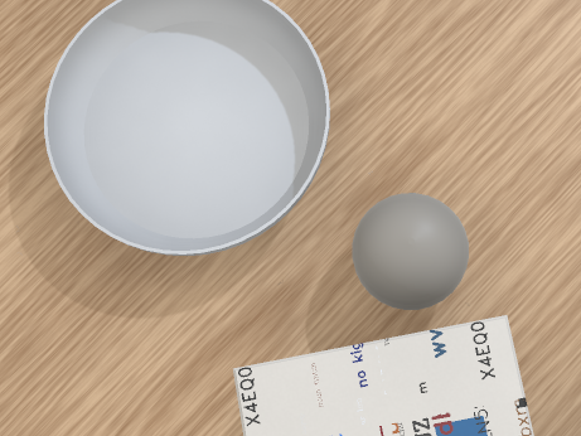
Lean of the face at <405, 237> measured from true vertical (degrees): 82
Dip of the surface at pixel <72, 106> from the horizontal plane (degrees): 57
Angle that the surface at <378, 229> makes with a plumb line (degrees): 54
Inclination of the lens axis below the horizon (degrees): 78
